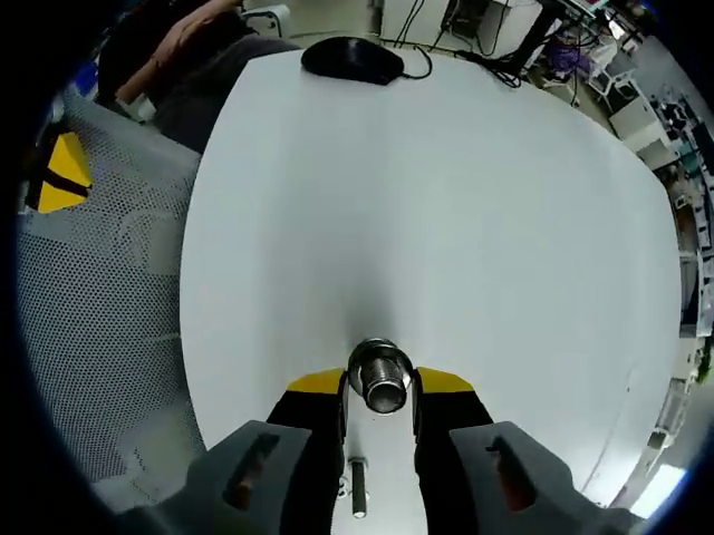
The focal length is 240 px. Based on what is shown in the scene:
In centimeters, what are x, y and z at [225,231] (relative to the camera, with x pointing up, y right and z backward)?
(2.9, -11.5, -16.1)

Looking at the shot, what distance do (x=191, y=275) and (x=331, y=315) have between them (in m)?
0.126

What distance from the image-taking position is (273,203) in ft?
0.545

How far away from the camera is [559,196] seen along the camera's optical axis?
7.24 inches

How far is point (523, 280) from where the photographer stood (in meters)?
0.170

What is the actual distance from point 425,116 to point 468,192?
0.085m

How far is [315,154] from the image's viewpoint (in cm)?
17.3

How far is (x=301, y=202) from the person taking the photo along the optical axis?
0.167 meters

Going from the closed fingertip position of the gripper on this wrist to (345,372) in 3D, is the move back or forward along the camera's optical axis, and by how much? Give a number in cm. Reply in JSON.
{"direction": "back", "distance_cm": 2.5}

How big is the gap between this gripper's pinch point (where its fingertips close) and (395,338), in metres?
0.033

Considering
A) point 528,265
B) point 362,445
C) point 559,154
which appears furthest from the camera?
point 559,154

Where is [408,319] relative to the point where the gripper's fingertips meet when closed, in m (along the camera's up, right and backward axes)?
(0.019, 0.015, -0.034)

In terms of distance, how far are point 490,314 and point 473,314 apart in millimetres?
16

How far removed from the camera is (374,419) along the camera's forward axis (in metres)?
0.151

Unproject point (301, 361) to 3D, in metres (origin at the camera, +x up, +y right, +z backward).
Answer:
(-0.067, -0.049, -0.154)

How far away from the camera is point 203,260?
0.517ft

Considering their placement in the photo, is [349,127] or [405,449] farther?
[349,127]

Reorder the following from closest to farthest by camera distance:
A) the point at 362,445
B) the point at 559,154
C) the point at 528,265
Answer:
the point at 362,445 < the point at 528,265 < the point at 559,154

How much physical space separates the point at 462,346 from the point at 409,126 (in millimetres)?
188

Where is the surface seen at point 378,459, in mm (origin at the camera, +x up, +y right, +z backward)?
(-158, 7, -147)

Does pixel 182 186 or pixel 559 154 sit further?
pixel 559 154

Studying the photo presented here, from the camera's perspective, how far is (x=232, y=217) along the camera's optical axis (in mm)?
163

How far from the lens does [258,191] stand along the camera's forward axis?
0.167 m

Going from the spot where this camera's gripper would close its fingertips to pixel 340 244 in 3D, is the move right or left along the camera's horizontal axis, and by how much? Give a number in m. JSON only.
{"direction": "left", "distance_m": 0.032}

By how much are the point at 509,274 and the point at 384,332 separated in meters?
0.111

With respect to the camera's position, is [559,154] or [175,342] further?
[559,154]

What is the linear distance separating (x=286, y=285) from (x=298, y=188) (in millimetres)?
74
